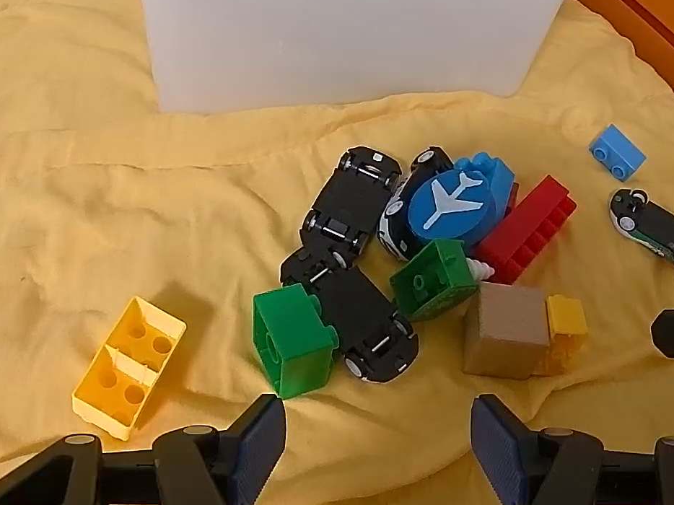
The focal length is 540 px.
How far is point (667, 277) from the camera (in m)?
0.272
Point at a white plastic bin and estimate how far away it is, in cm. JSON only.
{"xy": [335, 10], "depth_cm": 24.6}
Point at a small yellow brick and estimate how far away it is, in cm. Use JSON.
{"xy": [567, 315], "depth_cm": 21.3}
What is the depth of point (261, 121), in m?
0.274
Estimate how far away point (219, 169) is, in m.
0.256
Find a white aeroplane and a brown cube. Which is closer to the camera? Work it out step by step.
White aeroplane: pixel (450, 205), depth ≈ 23.3 cm
Brown cube: pixel (506, 340), depth ≈ 20.6 cm
Compare the depths: 20.6 < 23.3
Closer: brown cube
